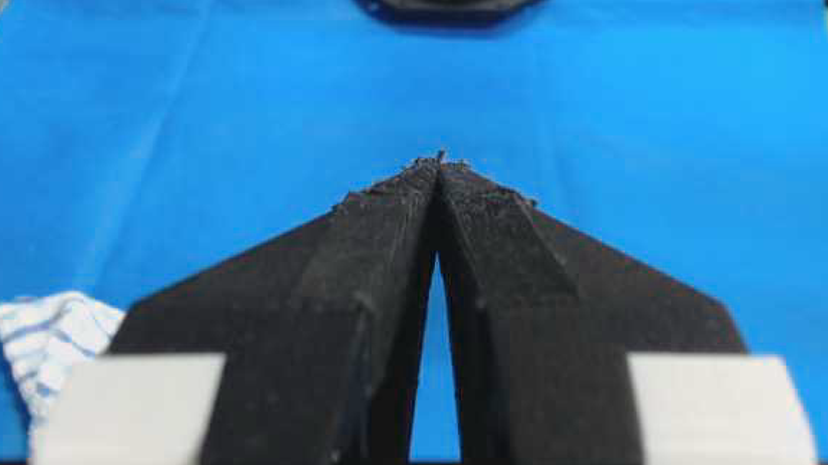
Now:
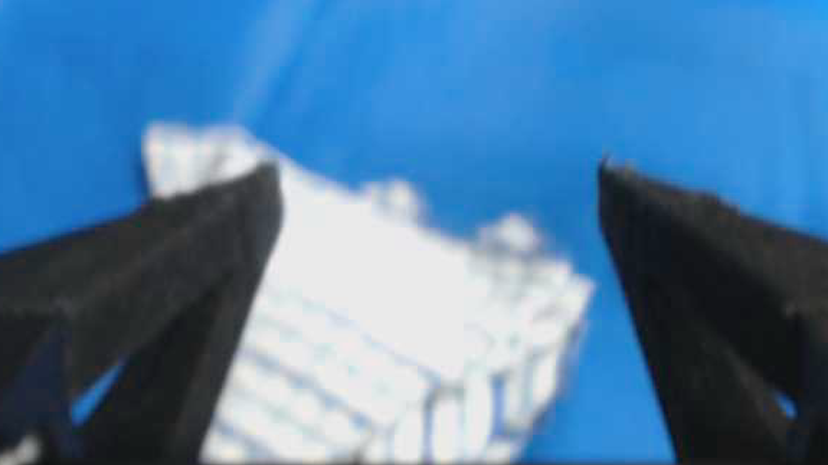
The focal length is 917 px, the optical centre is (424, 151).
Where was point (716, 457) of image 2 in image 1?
on the gripper
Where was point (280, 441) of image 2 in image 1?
out of view
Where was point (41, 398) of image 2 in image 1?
on the gripper
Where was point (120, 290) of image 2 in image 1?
on the gripper
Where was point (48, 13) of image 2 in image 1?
out of view
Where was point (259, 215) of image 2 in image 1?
on the gripper
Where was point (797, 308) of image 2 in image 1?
on the gripper
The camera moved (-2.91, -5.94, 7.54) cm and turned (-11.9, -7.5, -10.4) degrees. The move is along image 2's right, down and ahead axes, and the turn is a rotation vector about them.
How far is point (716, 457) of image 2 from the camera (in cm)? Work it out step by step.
Same point in image 1: it moves with the camera, so can't triangulate
Depth: about 11.9 cm
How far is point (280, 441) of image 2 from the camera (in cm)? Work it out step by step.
Same point in image 1: out of view, so can't triangulate
Depth: about 31.8 cm
